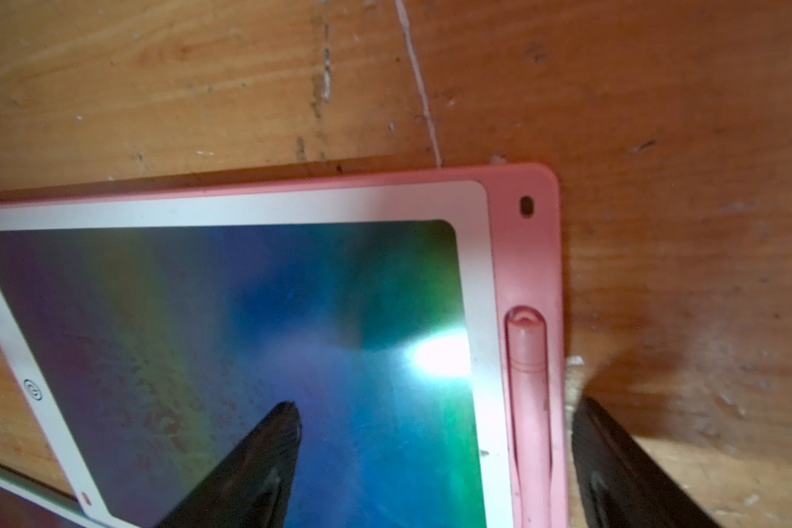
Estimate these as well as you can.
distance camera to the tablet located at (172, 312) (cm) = 13
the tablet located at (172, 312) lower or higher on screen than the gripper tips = higher
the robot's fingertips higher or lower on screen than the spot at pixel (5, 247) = lower
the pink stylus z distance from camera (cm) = 9
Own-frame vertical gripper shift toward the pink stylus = up
